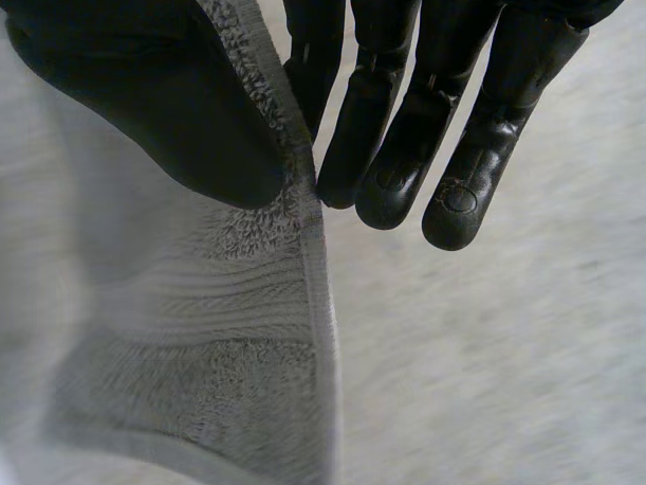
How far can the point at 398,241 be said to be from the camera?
1.983ft

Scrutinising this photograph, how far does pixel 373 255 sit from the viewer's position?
1.960 feet

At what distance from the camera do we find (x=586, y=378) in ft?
2.070

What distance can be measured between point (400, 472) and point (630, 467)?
14.22 inches

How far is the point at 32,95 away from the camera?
548mm

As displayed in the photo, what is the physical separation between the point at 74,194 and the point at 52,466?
1.120ft

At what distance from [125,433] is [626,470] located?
2.368 ft

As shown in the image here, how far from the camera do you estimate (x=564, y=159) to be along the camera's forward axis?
25.92 inches

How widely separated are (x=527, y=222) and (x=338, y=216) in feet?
0.969

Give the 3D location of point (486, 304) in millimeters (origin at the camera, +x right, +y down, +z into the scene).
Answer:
(243, 92, 617)

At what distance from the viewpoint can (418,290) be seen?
23.74 inches

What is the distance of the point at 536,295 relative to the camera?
0.630m

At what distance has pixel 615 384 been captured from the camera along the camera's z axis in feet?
2.090

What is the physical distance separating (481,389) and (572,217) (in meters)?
0.304

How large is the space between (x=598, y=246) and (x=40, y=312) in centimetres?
81.1

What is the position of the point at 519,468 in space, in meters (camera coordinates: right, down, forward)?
(0.287, 0.330, 0.605)

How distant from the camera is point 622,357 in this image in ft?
2.109

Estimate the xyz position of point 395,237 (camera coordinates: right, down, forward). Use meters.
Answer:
(0.106, -0.007, 0.604)
